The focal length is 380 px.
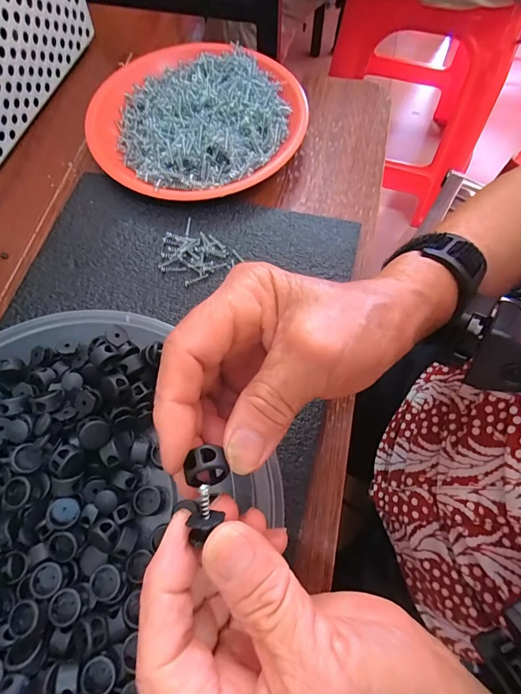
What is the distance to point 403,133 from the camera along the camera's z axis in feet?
3.422

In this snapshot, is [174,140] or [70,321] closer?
[70,321]

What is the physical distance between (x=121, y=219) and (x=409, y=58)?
98.8cm

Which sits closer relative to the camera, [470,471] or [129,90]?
[470,471]

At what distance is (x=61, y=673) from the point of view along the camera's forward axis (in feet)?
0.607

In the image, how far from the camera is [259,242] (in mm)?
309

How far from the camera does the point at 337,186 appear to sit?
13.46 inches

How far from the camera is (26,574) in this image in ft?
0.693

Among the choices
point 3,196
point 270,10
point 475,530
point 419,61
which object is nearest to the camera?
point 475,530

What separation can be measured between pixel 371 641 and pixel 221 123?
1.199ft

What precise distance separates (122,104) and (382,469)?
1.376 feet

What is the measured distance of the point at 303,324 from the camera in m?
0.146

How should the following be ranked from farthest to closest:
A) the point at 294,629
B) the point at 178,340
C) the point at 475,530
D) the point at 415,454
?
the point at 415,454
the point at 475,530
the point at 178,340
the point at 294,629

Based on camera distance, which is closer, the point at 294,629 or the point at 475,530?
the point at 294,629

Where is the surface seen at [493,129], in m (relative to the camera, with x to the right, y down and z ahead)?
(0.640, -0.597, 1.033)

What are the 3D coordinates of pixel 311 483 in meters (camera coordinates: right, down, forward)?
(0.033, 0.089, 0.245)

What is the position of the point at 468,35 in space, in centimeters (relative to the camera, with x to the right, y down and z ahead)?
(33.8, -50.6, 61.1)

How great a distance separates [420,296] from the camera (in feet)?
0.587

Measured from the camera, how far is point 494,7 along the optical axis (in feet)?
1.828

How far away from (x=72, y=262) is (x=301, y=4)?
652mm

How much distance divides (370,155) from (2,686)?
44.6cm

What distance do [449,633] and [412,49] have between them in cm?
113.1

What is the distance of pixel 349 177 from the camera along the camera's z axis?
0.347m
